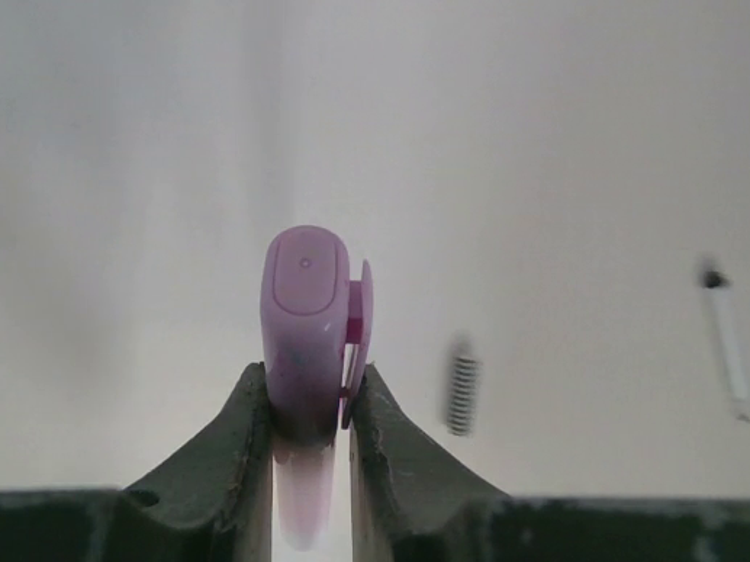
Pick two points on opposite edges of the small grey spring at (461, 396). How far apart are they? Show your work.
Actual span: about 4.3 cm
Opposite edges: (458, 435), (466, 342)
Span in pixels = sqrt((466 - 458)^2 + (435 - 342)^2) = 93 px
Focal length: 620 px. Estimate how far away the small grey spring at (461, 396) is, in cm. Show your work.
Depth = focal length * actual span / span in pixels = 620 * 4.3 / 93 = 28.7 cm
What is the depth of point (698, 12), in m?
0.264
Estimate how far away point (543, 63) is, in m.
0.250
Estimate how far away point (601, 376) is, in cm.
29.5
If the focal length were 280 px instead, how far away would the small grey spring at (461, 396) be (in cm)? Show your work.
Depth = focal length * actual span / span in pixels = 280 * 4.3 / 93 = 12.9 cm
